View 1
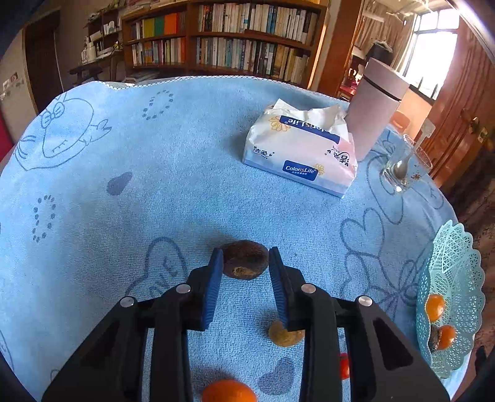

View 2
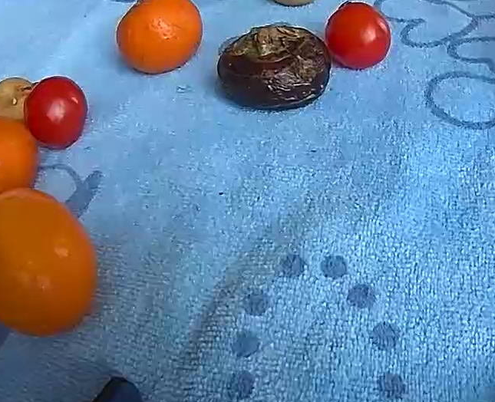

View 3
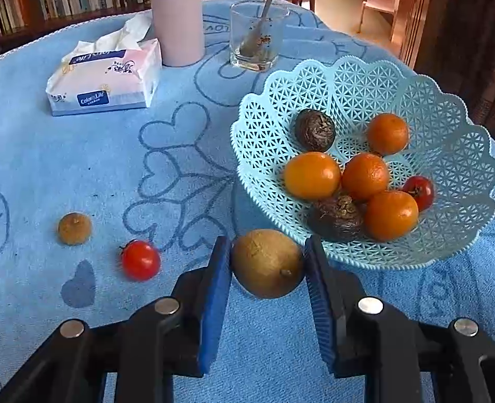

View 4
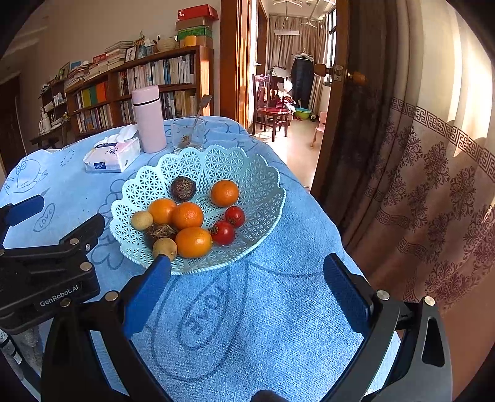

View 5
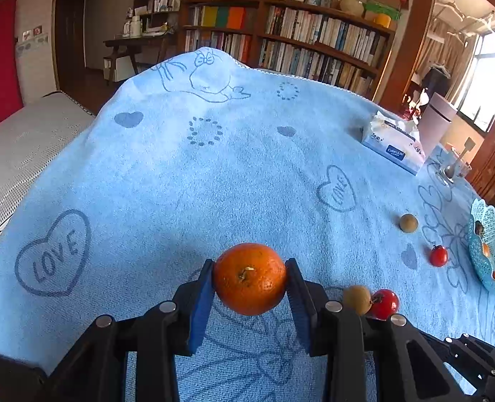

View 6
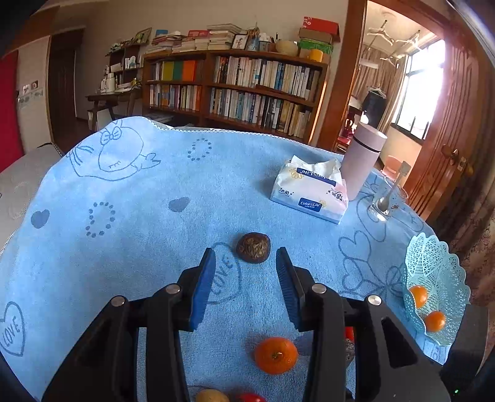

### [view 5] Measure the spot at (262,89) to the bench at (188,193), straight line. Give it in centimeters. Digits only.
31.8

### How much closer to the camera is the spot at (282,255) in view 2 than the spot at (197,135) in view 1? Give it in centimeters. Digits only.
10.5

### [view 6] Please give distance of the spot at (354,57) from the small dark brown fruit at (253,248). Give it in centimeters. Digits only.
137.4

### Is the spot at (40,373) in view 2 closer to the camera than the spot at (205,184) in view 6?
yes

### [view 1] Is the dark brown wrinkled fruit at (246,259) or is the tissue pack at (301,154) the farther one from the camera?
tissue pack

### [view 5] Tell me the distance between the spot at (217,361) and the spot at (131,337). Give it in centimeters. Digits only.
8.7

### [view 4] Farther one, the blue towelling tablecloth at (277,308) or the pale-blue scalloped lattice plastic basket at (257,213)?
pale-blue scalloped lattice plastic basket

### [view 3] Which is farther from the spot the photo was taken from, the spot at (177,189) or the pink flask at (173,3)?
pink flask at (173,3)

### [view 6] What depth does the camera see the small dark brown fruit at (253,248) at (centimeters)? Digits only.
21.9

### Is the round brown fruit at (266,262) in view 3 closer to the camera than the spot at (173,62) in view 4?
yes

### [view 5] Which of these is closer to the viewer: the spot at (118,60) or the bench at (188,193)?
bench at (188,193)

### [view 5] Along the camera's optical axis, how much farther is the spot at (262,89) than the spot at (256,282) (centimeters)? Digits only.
32.0

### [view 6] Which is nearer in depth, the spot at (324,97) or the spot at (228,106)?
spot at (324,97)

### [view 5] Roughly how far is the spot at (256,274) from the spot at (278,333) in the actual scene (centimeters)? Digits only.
7.8

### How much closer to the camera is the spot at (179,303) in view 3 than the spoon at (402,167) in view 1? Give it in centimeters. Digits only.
13.9

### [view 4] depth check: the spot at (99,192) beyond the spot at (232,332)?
yes

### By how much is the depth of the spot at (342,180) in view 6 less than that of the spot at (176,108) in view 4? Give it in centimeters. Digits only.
83.8

